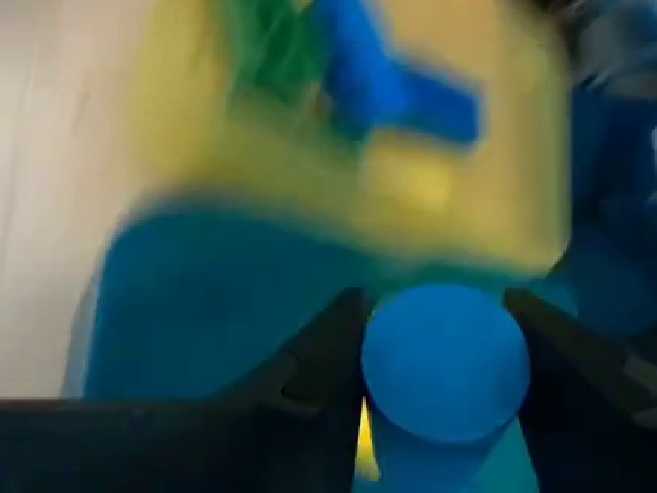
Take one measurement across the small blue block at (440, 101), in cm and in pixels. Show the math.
True size ≈ 3.0 cm
Opposite edges: (430, 134), (448, 79)
Apparent size = √((448 - 430)² + (134 - 79)²) = 58 px
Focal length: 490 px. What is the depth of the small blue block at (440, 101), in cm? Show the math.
Depth = focal length × true size / apparent size = 490 × 3.0 / 58 = 25.3 cm
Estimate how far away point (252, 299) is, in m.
0.188
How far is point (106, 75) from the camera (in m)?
0.174
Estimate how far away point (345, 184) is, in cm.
23.3
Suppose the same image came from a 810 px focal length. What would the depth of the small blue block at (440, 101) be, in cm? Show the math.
Depth = focal length × true size / apparent size = 810 × 3.0 / 58 = 41.9 cm
